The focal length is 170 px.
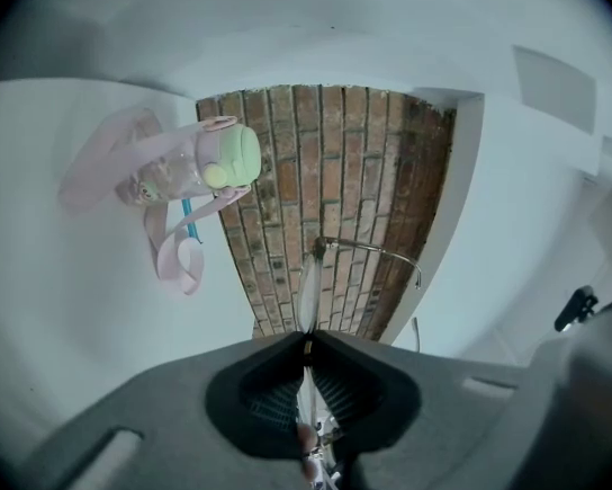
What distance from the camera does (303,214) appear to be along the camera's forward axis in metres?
0.499

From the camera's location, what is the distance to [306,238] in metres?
0.544

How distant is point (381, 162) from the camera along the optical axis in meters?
0.440

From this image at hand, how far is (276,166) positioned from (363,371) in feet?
1.500

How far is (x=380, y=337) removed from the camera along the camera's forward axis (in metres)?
1.033

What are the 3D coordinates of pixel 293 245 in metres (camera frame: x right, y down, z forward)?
(-0.042, 0.000, 0.552)

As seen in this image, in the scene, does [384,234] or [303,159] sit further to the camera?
[384,234]

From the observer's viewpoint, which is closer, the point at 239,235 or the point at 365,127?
the point at 365,127

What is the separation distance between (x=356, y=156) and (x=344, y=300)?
608 millimetres

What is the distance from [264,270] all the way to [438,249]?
0.618 metres

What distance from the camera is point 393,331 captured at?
850 mm

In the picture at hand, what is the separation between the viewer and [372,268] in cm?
66.9

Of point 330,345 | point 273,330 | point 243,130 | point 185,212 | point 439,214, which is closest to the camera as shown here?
point 330,345

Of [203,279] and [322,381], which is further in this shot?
[203,279]

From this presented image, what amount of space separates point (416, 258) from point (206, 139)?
0.790 metres

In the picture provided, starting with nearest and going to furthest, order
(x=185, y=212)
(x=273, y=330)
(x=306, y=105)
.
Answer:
(x=185, y=212), (x=306, y=105), (x=273, y=330)

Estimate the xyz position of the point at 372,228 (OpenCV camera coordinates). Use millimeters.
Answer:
(228, -59, 556)

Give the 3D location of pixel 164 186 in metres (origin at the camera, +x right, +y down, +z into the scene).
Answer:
(-0.156, -0.066, 0.153)

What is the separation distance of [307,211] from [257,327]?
2.093 ft

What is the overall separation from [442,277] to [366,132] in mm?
559

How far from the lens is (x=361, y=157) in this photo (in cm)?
42.8

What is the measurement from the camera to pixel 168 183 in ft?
0.496

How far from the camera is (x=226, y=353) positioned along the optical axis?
0.070m
